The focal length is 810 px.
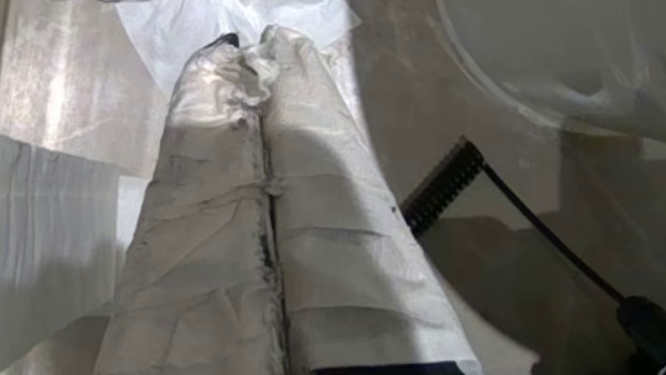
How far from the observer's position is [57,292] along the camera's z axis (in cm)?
46.9

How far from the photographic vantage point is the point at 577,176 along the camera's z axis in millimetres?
752

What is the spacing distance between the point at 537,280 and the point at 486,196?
8.0cm

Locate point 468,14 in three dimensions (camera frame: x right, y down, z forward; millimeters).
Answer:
(114, -149, 711)

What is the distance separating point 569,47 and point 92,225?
1.198 ft

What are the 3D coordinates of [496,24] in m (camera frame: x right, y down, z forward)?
(0.132, -0.135, 0.685)

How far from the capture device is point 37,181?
40.7 centimetres

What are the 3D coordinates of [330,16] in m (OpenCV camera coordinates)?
(0.000, -0.148, 0.700)

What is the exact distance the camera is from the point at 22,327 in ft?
1.34

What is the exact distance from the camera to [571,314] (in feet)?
2.45

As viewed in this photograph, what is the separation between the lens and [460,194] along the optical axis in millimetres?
732

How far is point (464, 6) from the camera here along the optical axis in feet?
2.33

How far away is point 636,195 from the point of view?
2.499ft

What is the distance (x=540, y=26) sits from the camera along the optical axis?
0.64 meters
